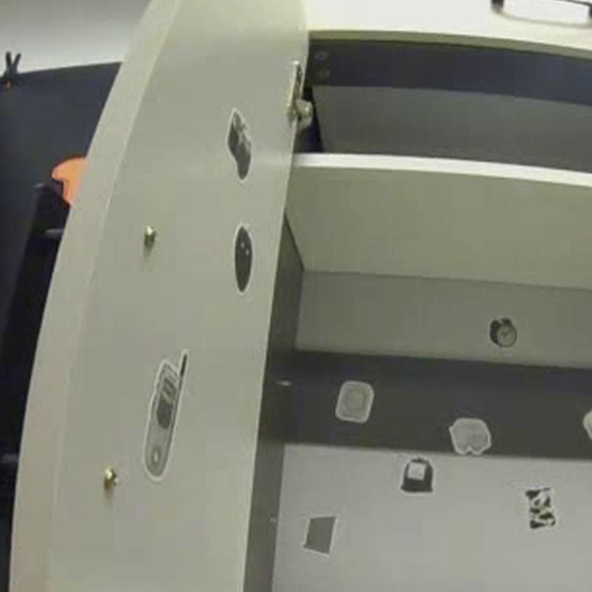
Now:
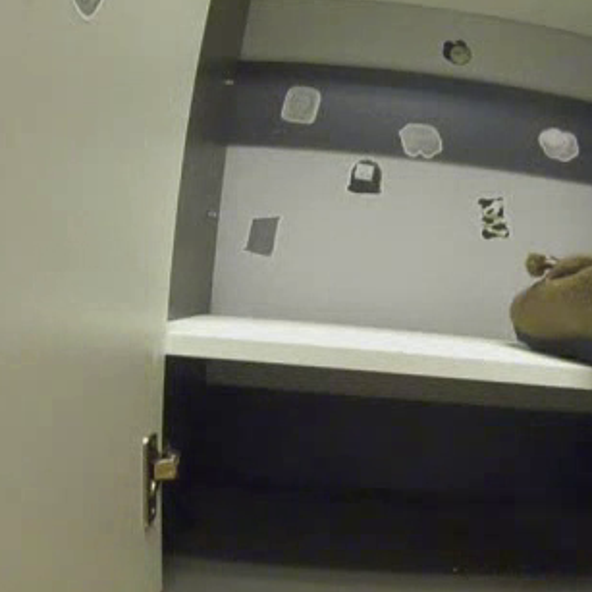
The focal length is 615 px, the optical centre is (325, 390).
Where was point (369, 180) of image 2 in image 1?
[421, 478]
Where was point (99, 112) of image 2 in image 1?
[174, 549]
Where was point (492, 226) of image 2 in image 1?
[539, 516]
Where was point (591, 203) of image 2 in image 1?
out of view
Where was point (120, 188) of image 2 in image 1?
[195, 591]
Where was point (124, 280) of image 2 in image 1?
out of view
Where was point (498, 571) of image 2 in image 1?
out of view
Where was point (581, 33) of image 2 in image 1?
out of view
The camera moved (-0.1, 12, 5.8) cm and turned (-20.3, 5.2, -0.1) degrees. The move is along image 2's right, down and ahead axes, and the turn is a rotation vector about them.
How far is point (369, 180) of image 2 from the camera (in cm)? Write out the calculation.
Same point in image 1: (421, 478)
Lens distortion: too large to triangulate
Depth ≈ 64.7 cm
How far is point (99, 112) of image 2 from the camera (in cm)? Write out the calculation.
Same point in image 1: (174, 549)
Lens distortion: too large to triangulate
Depth ≈ 22.7 cm
